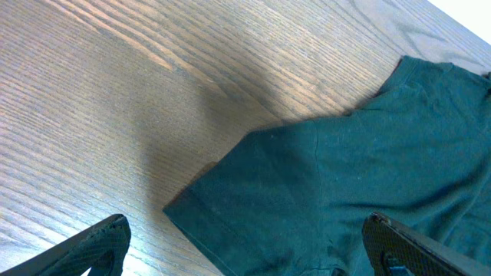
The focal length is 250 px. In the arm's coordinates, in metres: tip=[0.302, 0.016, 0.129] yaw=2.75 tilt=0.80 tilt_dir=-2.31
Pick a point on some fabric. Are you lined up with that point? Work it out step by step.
Fabric: at (270, 214)
Where the gripper would land if lowered straight down: (192, 217)
Gap right in the picture ≈ 0.075 m
Gap up in the picture ≈ 0.004 m
Picture right, in the arm's axes = (cos(yaw), sin(yaw)) = (cos(2.75), sin(2.75)) = (-0.924, 0.382)
Picture up, in the arm's axes = (-sin(yaw), cos(yaw)) = (-0.382, -0.924)
Move = gap right × picture right + gap up × picture up = 0.075 × (-0.924, 0.382) + 0.004 × (-0.382, -0.924) = (-0.071, 0.025) m
Goal = tip + move = (0.302, 0.016) + (-0.071, 0.025) = (0.231, 0.041) m
Distance to move = √((-0.071)² + 0.025²) = 0.075 m
Lined up (within 0.02 m)? 0.075 ≥ 0.02, so no
